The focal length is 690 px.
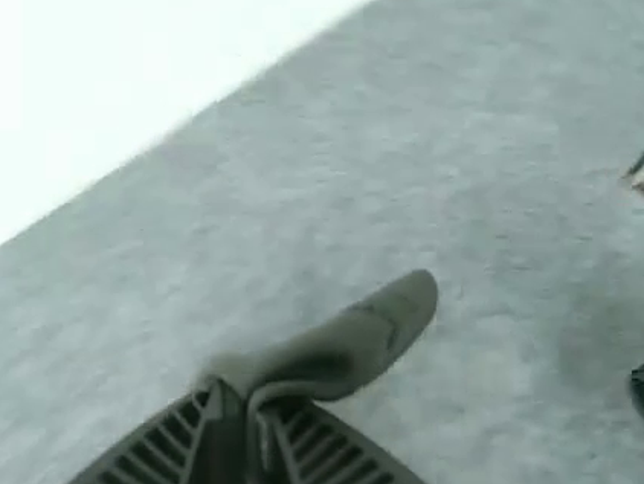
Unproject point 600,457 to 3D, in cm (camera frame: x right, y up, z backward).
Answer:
(14.3, -11.1, -35.8)

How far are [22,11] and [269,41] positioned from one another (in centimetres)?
19.7

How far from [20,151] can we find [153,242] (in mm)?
109

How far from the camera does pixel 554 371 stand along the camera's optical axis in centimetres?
38.8

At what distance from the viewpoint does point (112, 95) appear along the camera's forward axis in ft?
1.606

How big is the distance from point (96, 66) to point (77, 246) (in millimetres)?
124

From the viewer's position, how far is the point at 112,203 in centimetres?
49.7

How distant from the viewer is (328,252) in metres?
0.452

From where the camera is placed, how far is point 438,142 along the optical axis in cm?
50.2

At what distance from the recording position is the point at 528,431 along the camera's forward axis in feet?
1.211

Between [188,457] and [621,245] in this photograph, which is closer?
[188,457]

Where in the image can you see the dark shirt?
[365, 333]

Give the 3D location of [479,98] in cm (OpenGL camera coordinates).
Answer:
(11.7, 10.6, -52.6)

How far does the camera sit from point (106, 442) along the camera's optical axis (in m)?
0.385

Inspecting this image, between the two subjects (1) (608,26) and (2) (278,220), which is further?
(1) (608,26)

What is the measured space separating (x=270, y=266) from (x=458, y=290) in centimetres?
12.0

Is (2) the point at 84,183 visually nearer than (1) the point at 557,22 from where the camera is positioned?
Yes

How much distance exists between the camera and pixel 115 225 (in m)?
0.484
